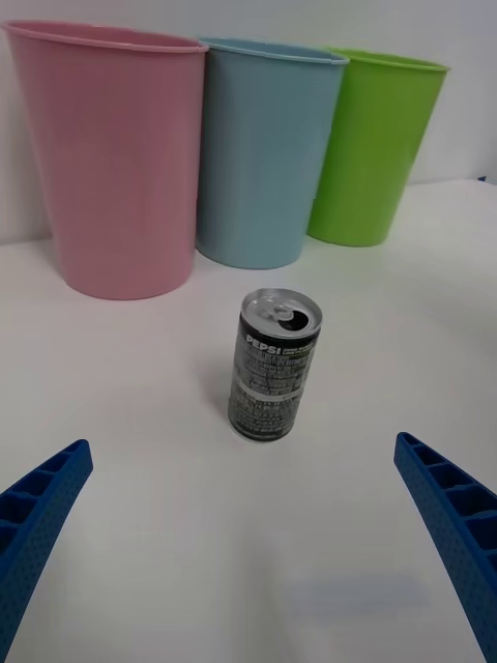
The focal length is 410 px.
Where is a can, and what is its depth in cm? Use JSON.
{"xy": [273, 366], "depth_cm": 25.2}
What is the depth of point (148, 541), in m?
0.234
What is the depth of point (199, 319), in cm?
41.1
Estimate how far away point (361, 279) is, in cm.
50.8
